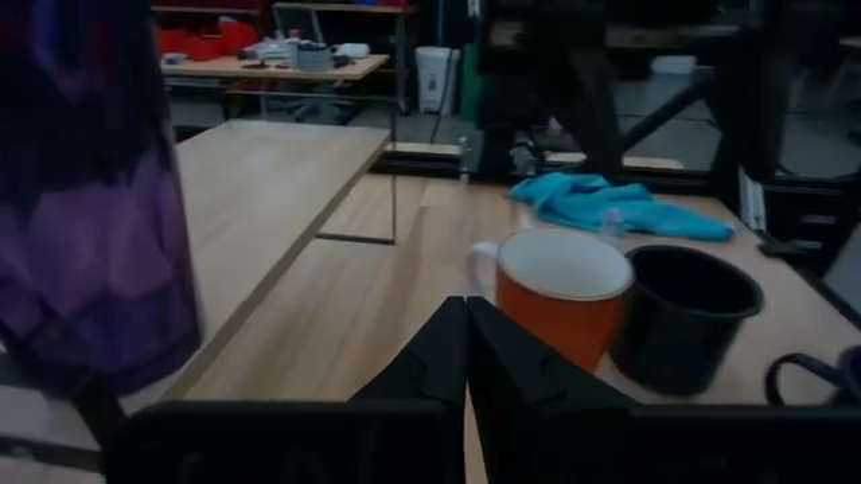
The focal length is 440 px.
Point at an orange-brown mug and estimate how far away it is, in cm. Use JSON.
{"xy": [558, 291], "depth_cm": 27.9}
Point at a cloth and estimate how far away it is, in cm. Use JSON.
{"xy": [607, 203], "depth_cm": 64.0}
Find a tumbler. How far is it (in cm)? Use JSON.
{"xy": [88, 202], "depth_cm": 13.2}
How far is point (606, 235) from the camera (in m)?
0.596
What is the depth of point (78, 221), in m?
0.132
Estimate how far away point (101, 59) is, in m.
0.125
